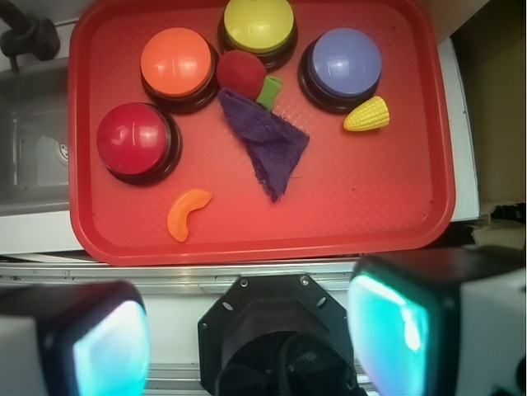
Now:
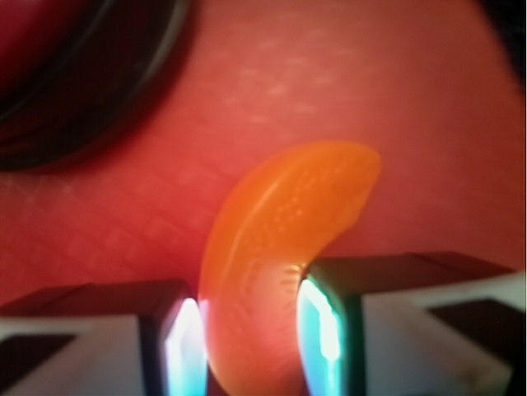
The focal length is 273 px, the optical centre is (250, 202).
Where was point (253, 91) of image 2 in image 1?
[187, 173]
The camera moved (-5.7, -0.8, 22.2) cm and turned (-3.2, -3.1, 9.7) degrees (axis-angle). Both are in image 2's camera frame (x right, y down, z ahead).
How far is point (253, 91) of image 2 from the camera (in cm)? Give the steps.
In image 1: (187, 173)
Lens distortion: small
With the camera's turn undone = (187, 173) rotated by (3.2, 3.1, -9.7) degrees = (197, 168)
Disparity in y = 168 − 91 = 77 px
Pixels from centre = 168 − 202 = -34 px
Depth = (focal length × move down − pixels from centre × move ahead) / disparity = (273 × (-0.8) − (-34) × 22.2) / 77 = (-218.4 − (-754.8)) / 77 = 536.4 / 77 = 7.0 cm
